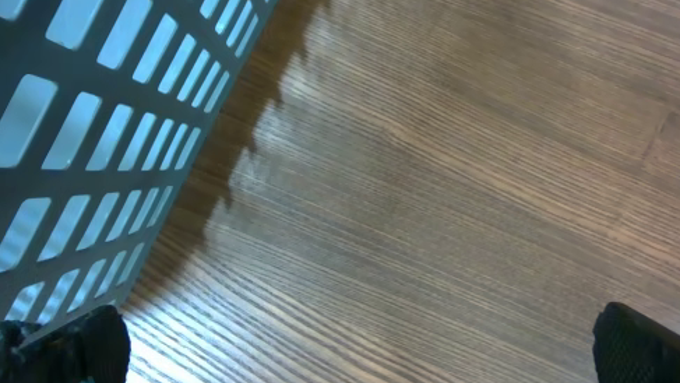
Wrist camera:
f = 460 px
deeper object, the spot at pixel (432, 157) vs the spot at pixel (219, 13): the spot at pixel (432, 157)
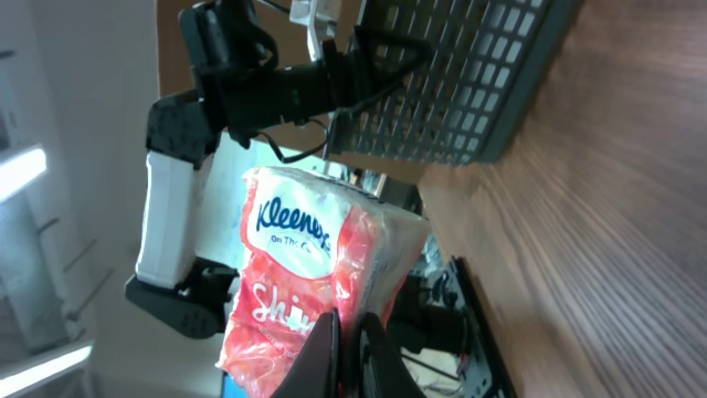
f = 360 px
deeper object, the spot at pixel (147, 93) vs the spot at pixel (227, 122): the spot at pixel (147, 93)
